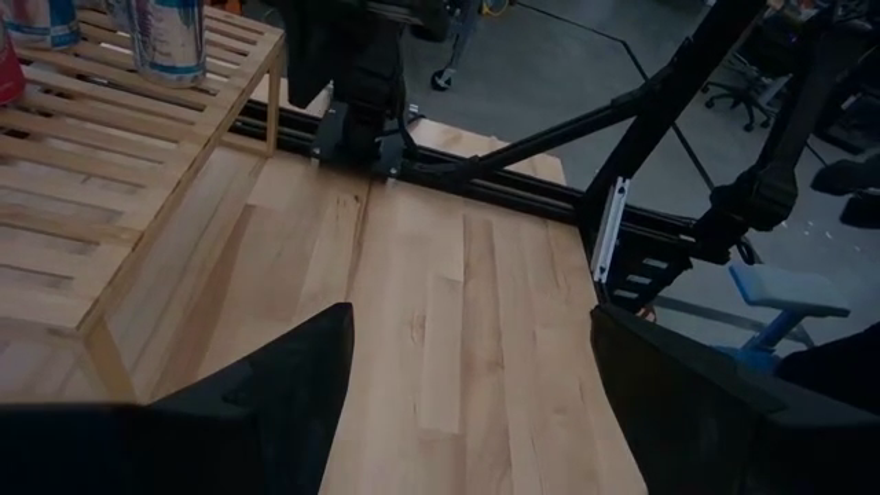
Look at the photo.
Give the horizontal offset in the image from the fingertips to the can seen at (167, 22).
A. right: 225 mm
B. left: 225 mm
B

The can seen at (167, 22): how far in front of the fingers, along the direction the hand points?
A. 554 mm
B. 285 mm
B

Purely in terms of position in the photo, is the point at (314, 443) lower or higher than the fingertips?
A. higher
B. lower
B

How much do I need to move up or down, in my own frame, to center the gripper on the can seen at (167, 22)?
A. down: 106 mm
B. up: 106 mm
B

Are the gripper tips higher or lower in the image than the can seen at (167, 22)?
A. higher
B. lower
B

